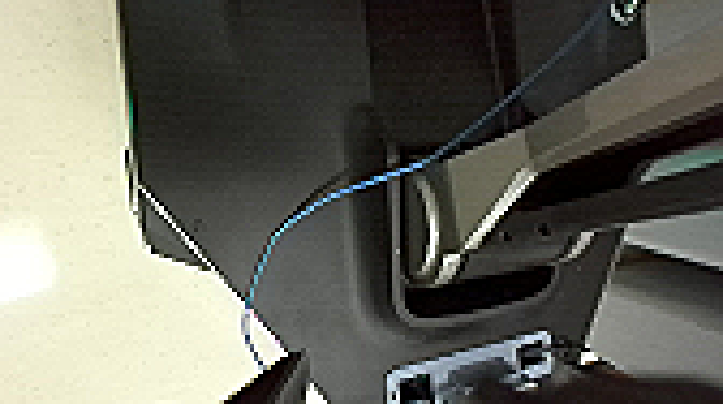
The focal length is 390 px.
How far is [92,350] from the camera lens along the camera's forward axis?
631 mm

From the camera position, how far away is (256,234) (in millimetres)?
369

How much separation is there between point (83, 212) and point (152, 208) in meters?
0.352

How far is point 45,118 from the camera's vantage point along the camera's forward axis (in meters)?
0.570

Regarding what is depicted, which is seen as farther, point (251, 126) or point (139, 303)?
point (139, 303)

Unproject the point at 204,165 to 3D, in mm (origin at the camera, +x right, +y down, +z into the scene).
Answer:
(-144, -34, 358)

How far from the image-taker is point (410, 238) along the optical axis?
0.366 m

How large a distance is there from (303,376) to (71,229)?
0.645 meters

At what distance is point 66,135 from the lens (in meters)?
0.580

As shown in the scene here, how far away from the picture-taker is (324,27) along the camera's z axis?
15.34 inches

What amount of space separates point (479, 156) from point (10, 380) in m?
0.767

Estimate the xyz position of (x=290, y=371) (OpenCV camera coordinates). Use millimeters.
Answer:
(-20, 48, 110)

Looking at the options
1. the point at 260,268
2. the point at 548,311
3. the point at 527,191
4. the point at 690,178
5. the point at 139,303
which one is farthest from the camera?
the point at 139,303

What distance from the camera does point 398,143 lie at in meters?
0.446

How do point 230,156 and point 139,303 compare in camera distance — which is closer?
point 230,156

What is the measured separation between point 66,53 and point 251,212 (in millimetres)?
444

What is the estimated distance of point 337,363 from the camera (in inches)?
15.34

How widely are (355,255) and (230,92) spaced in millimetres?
197

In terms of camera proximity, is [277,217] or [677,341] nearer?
[277,217]

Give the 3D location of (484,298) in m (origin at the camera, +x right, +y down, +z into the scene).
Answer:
(0.139, 0.110, 0.442)

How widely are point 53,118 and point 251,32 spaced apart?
404mm

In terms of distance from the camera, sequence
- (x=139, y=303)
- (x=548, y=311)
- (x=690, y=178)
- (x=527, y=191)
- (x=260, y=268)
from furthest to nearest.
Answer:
(x=139, y=303) > (x=548, y=311) > (x=260, y=268) > (x=527, y=191) > (x=690, y=178)

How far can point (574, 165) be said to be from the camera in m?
0.250
